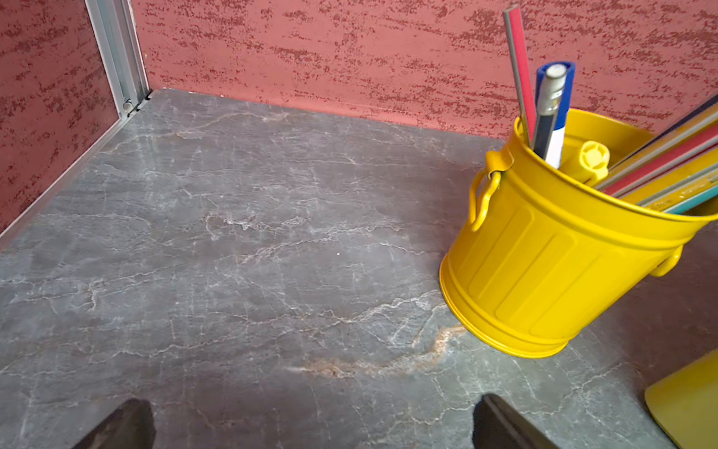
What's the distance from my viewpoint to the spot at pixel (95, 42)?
Around 330 millimetres.

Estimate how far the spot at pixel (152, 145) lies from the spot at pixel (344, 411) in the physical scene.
Around 281 millimetres.

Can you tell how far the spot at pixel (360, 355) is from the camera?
Around 204 millimetres.

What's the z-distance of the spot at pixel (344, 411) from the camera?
Around 181 millimetres.

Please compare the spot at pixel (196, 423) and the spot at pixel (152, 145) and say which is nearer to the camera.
The spot at pixel (196, 423).

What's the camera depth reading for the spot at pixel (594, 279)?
Around 182 millimetres.

